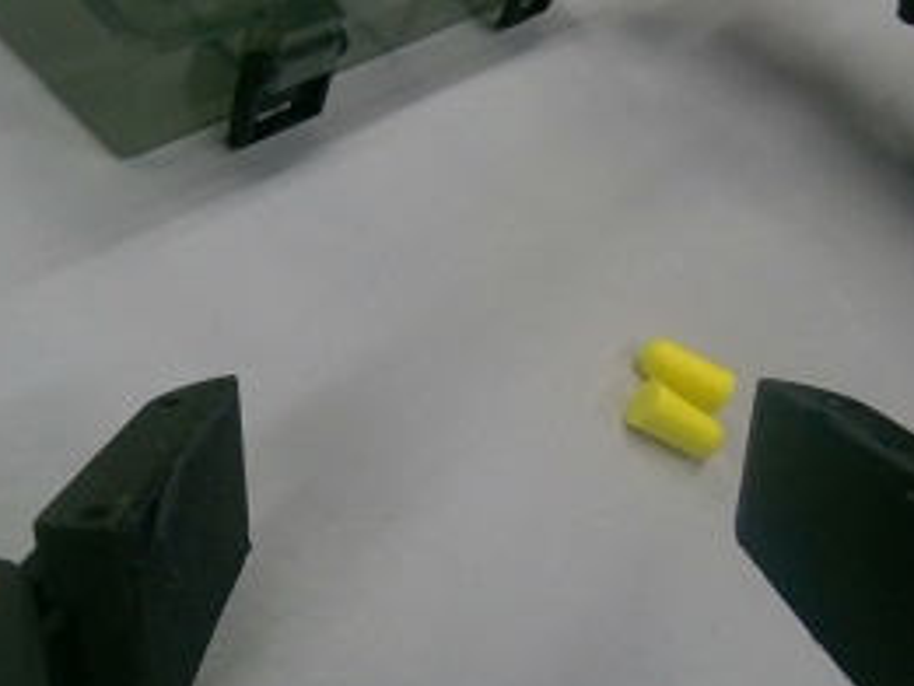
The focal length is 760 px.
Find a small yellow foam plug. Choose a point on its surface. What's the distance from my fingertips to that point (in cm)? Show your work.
Where the fingertips would meet: at (484, 433), depth ≈ 11.2 cm
Small yellow foam plug: at (667, 418), depth ≈ 18.5 cm
Ahead = object depth - fingertip depth = 18.5 - 11.2 = 7.3 cm
Right of the fingertips ≈ 5.1 cm
Down from the fingertips ≈ -0.2 cm
Total distance = √(ahead² + right² + down²) = √(7.3² + 5.1² + (-0.2)²) = 8.9 cm
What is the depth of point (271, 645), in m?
0.132
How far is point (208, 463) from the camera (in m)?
0.083
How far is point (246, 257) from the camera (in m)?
0.167
